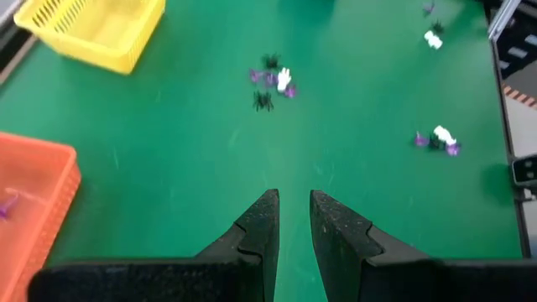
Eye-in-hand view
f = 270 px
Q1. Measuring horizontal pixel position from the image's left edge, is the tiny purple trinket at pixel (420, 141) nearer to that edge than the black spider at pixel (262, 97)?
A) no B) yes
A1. A

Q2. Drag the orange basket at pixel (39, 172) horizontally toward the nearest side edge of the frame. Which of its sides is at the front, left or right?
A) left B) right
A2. A

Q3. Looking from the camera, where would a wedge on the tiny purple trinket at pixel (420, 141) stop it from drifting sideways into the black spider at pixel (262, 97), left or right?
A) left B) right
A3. A

